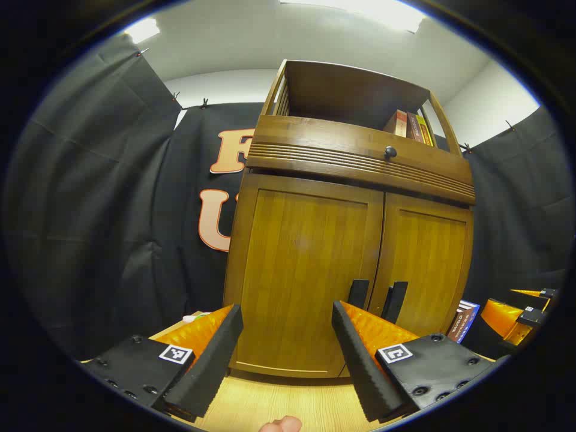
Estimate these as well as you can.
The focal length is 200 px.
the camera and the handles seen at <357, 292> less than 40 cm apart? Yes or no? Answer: yes
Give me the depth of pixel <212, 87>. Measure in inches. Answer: 42.0 in
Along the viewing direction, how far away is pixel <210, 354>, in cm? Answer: 6.7 cm
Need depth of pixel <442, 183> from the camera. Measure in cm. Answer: 33.9 cm
